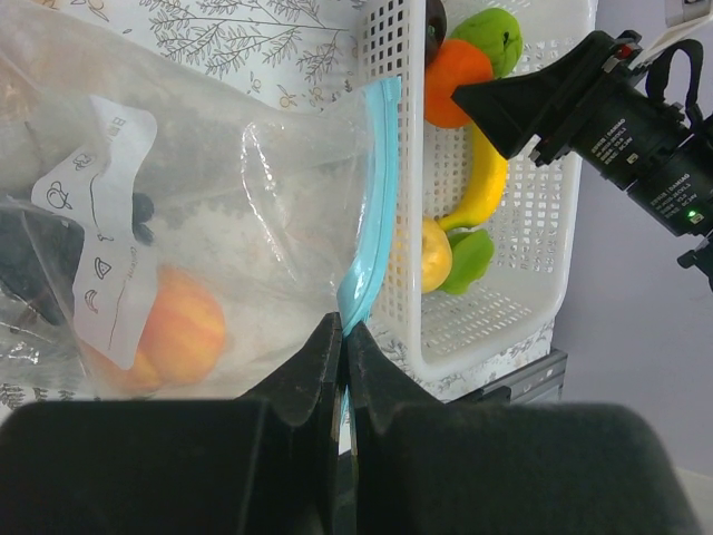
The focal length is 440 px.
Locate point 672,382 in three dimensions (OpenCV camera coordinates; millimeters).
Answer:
(509, 174, 676)

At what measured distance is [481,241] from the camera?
0.471m

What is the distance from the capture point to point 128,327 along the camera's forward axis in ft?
0.733

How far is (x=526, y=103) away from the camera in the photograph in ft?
1.073

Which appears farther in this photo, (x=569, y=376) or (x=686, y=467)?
(x=569, y=376)

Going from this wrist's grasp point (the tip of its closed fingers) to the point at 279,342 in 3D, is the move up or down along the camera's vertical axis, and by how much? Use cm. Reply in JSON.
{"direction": "down", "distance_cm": 4.3}

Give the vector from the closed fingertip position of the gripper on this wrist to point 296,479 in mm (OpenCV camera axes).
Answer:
(-5, 6, -99)

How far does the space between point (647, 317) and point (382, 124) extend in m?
0.731

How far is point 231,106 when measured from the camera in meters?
0.315

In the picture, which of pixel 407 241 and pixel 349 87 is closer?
pixel 407 241

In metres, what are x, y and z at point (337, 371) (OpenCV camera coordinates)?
(-0.002, 0.021, 0.093)

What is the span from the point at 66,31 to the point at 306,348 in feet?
0.854

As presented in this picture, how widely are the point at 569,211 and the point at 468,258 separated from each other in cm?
12.8

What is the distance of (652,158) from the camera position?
29.0 centimetres

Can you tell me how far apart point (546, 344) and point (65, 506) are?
0.814m

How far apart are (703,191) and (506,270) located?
0.840 feet

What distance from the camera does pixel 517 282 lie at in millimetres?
519

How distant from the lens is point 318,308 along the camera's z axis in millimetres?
382

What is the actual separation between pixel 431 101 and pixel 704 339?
57.4 centimetres

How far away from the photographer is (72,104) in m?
0.256

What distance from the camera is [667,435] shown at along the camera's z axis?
691 millimetres

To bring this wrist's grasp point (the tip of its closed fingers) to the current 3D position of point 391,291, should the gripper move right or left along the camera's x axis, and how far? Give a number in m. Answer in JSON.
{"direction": "right", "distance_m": 0.037}

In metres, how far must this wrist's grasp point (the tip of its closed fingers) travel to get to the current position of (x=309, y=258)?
0.221

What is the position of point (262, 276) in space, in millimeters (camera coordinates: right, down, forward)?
(-67, 4, 345)

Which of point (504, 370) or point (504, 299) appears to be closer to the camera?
point (504, 299)

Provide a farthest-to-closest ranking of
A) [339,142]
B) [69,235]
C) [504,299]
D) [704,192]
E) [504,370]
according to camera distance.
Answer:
[504,370] > [504,299] > [339,142] > [704,192] > [69,235]

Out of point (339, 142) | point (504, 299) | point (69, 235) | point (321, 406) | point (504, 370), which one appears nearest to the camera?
point (321, 406)
